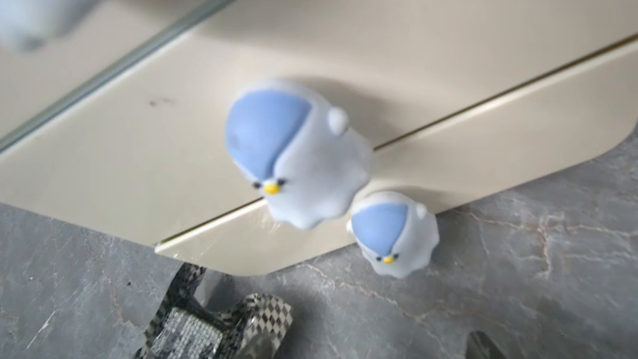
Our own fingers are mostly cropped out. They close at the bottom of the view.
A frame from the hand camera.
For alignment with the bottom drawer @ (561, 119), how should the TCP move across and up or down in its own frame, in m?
right 0.056 meters, up 0.055 meters

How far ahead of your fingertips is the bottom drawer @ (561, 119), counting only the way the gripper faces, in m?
about 0.028 meters

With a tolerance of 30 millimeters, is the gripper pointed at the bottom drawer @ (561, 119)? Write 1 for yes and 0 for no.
0

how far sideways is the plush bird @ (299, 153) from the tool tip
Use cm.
left 1.5 centimeters

